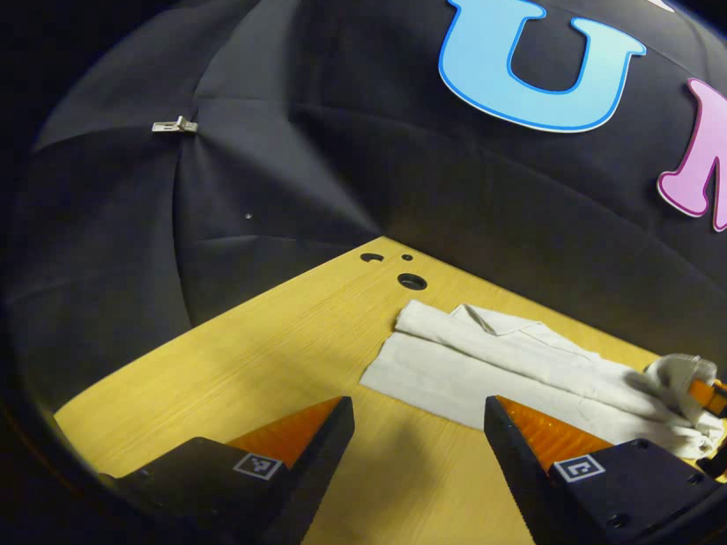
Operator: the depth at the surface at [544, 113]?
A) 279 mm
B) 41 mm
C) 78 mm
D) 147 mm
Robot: A
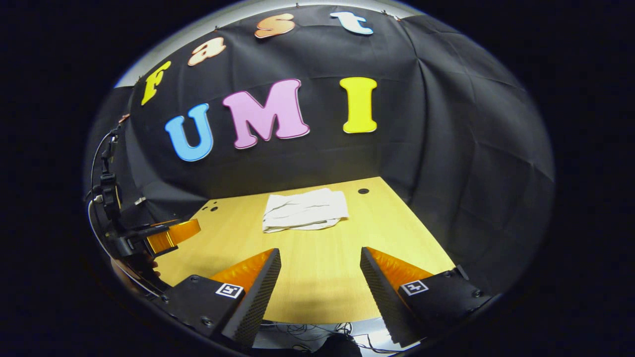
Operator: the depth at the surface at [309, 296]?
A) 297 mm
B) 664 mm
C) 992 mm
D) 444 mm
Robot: A
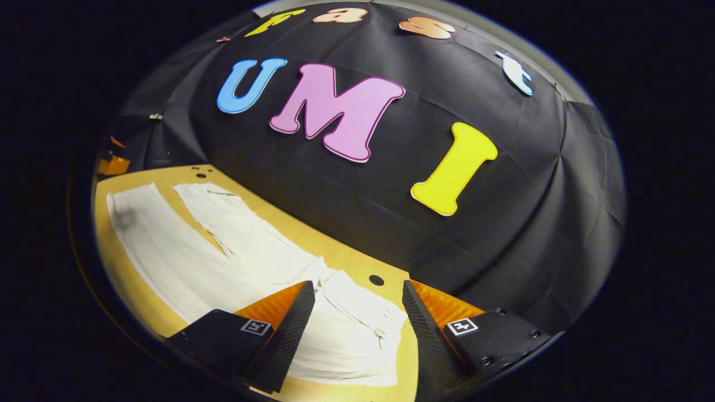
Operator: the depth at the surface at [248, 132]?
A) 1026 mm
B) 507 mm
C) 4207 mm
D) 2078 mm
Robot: B
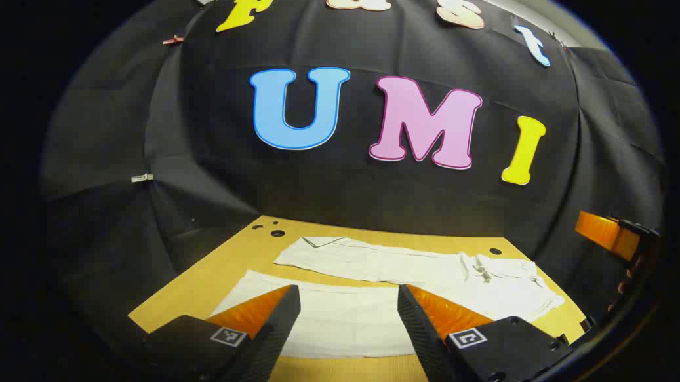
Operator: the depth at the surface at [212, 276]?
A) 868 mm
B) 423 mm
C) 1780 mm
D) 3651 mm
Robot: B
